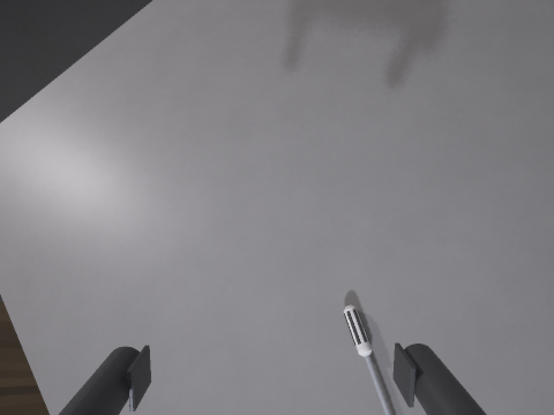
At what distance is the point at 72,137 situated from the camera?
52.4 centimetres

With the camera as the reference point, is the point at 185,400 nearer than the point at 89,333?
Yes

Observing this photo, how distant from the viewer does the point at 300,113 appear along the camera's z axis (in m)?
0.425

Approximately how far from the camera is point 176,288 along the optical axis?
362mm

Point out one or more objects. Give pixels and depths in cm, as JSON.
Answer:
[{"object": "screwdriver", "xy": [364, 349], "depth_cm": 27.8}]

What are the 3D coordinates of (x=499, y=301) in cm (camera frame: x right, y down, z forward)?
(18.9, 8.0, 27.8)

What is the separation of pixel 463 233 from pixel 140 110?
1.540 feet

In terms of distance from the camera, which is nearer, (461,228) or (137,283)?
(461,228)

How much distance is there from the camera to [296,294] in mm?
325

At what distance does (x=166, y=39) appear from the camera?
0.576 m

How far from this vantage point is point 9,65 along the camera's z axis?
2034mm

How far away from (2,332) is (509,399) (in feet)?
3.069

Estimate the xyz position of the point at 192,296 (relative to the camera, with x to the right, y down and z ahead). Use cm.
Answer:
(-9.0, 9.6, 35.3)

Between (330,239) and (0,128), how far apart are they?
61.7 centimetres

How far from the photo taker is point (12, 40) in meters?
2.169

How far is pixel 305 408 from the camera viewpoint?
28.1cm

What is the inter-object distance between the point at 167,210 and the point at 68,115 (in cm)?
29.5
